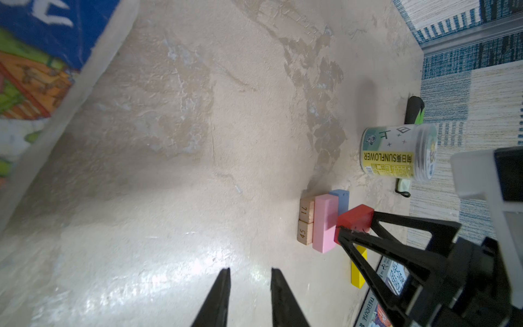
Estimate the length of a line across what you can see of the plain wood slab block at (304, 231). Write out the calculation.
True size: about 2.5 cm
Edge pixels: (304, 244), (305, 222)
Apparent size = sqrt((305 - 304)^2 + (244 - 222)^2) = 22 px
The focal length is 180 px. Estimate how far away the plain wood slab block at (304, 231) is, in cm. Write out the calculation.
Depth = focal length * true size / apparent size = 180 * 2.5 / 22 = 20.5 cm
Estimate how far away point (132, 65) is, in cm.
11.6
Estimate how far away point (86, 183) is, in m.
0.11
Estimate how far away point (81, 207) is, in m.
0.11
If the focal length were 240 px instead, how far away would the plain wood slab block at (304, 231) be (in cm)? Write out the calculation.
Depth = focal length * true size / apparent size = 240 * 2.5 / 22 = 27.3 cm
